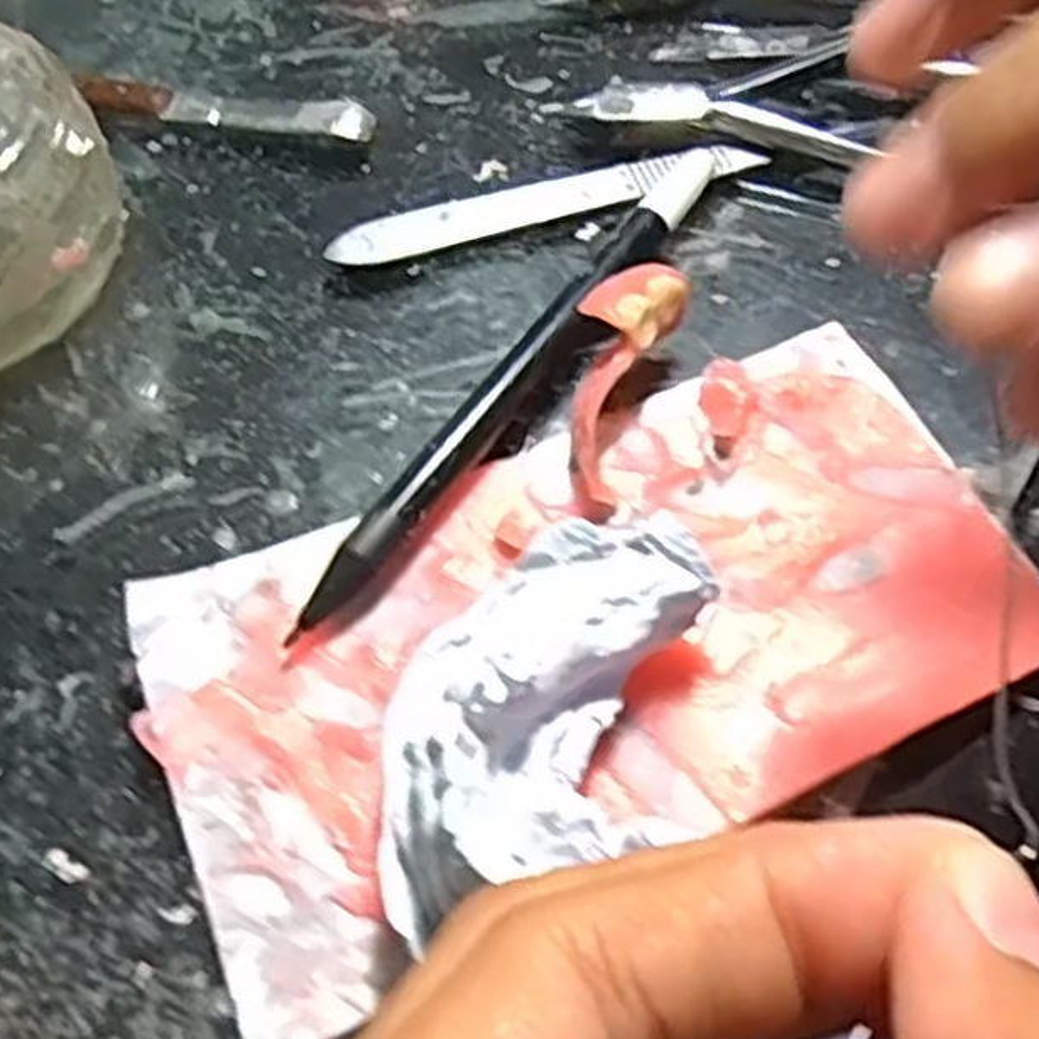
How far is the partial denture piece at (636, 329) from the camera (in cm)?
21.1
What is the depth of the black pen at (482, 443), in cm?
21.7
